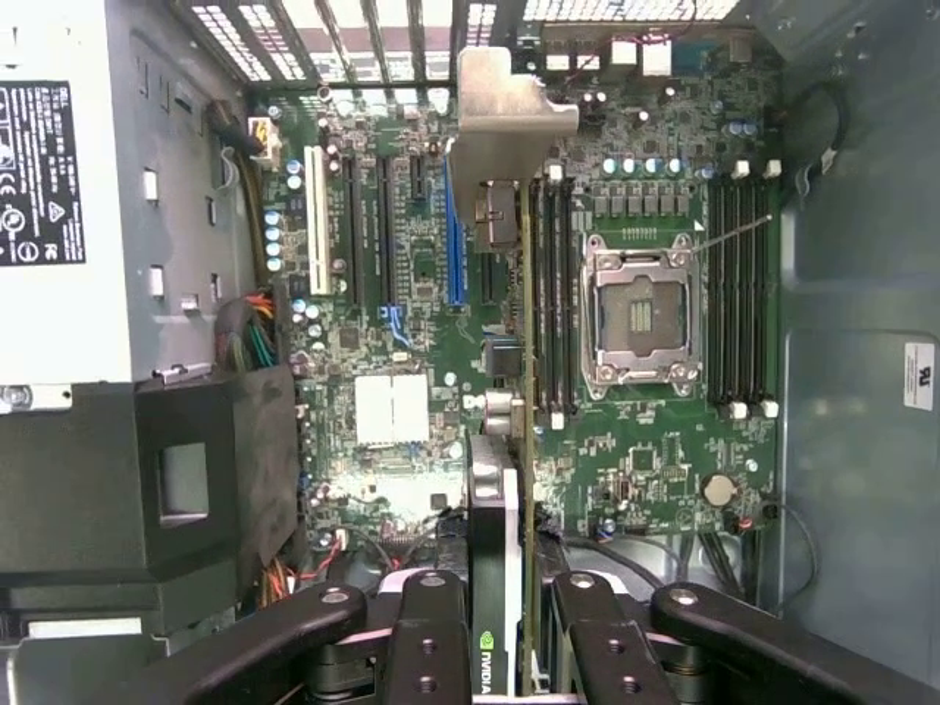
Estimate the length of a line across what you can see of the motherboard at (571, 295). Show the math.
Real span ≈ 31.2 cm
Edges: (279, 311), (776, 284)
Span in the image = √((776 - 279)² + (311 - 284)²) = 498 px
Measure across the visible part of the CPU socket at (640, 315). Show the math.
Real span ≈ 8.3 cm
Edges: (640, 250), (640, 382)
Span in the image = 382 - 250 = 132 px
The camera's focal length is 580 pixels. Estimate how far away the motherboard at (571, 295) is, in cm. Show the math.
Depth = focal length · real span / span in the image = 580 · 31.2 / 498 = 36.3 cm
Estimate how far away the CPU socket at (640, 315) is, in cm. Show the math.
Depth = focal length · real span / span in the image = 580 · 8.3 / 132 = 36.5 cm
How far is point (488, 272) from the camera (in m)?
0.35
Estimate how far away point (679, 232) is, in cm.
36.2
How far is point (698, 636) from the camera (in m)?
0.09
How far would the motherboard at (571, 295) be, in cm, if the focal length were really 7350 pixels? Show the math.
Depth = focal length · real span / span in the image = 7350 · 31.2 / 498 = 460.5 cm
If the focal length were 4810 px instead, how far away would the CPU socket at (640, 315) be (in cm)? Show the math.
Depth = focal length · real span / span in the image = 4810 · 8.3 / 132 = 302.4 cm
